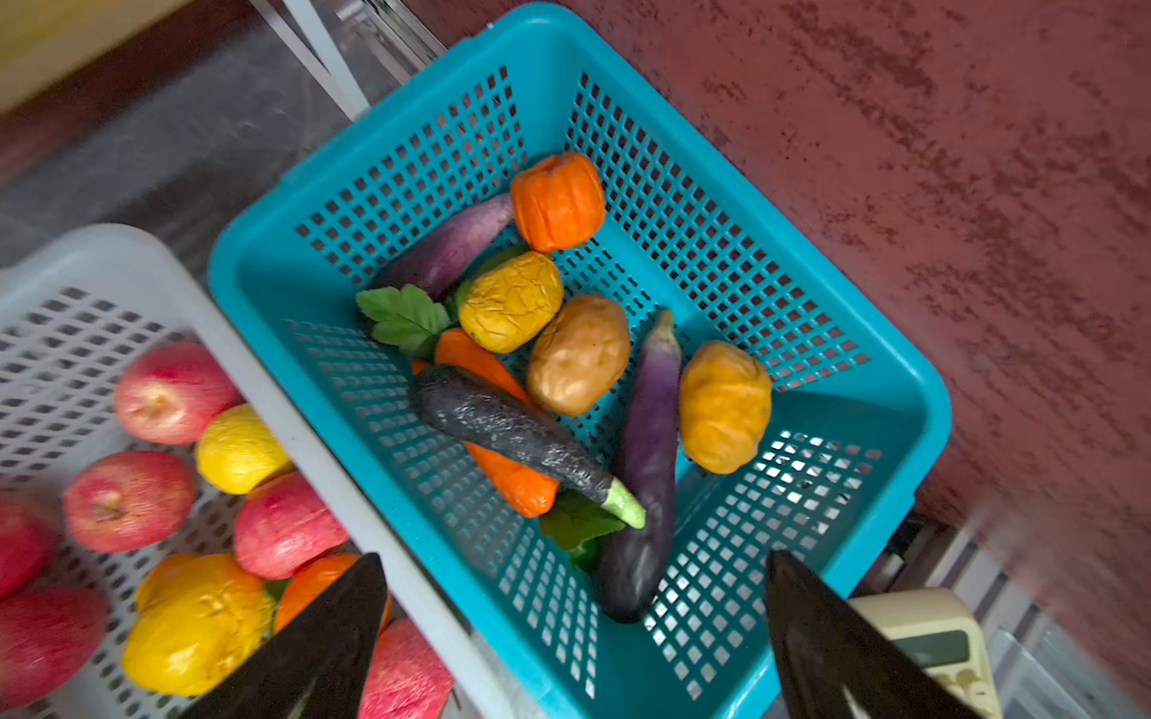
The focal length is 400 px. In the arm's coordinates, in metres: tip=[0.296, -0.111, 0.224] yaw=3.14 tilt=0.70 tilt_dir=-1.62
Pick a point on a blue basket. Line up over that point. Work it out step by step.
Blue basket: at (716, 249)
Where the gripper would land: (555, 495)
Offset right in the picture ≈ 0.112 m
Offset up in the picture ≈ 0.153 m
Picture right, in the arm's axes = (cos(yaw), sin(yaw)) = (cos(3.14), sin(3.14)) = (-1.000, 0.002)
Picture up, in the arm's axes = (-sin(yaw), cos(yaw)) = (-0.002, -1.000)
Move = offset right × picture right + offset up × picture up = 0.112 × (-1.000, 0.002) + 0.153 × (-0.002, -1.000) = (-0.112, -0.153) m
Target = tip + move = (0.296, -0.111) + (-0.112, -0.153) = (0.184, -0.264) m
Distance to move = √((-0.112)² + (-0.153)²) = 0.190 m
Already lined up (within 0.02 m)? 0.190 ≥ 0.02, so no
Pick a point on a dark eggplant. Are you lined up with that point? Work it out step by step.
Dark eggplant: at (523, 442)
Where the gripper would land: (555, 495)
Offset right in the picture ≈ -0.020 m
Offset up in the picture ≈ 0.032 m
Picture right, in the arm's axes = (cos(yaw), sin(yaw)) = (cos(3.14), sin(3.14)) = (-1.000, 0.002)
Picture up, in the arm's axes = (-sin(yaw), cos(yaw)) = (-0.002, -1.000)
Move = offset right × picture right + offset up × picture up = -0.020 × (-1.000, 0.002) + 0.032 × (-0.002, -1.000) = (0.020, -0.032) m
Target = tip + move = (0.296, -0.111) + (0.020, -0.032) = (0.316, -0.143) m
Distance to move = √(0.020² + (-0.032)²) = 0.038 m
Lined up (within 0.02 m)? 0.038 ≥ 0.02, so no
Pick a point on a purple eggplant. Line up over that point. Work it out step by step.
Purple eggplant: at (647, 448)
Where the gripper would land: (555, 495)
Offset right in the picture ≈ 0.061 m
Offset up in the picture ≈ 0.027 m
Picture right, in the arm's axes = (cos(yaw), sin(yaw)) = (cos(3.14), sin(3.14)) = (-1.000, 0.002)
Picture up, in the arm's axes = (-sin(yaw), cos(yaw)) = (-0.002, -1.000)
Move = offset right × picture right + offset up × picture up = 0.061 × (-1.000, 0.002) + 0.027 × (-0.002, -1.000) = (-0.061, -0.027) m
Target = tip + move = (0.296, -0.111) + (-0.061, -0.027) = (0.235, -0.138) m
Distance to move = √((-0.061)² + (-0.027)²) = 0.067 m
Already lined up (within 0.02 m)? 0.067 ≥ 0.02, so no
